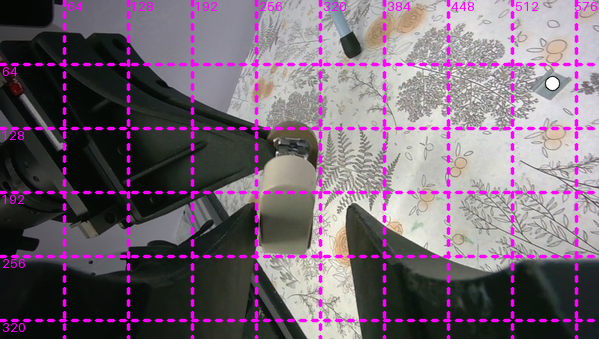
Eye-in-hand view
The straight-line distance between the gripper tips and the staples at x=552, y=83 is 7.5 inches.
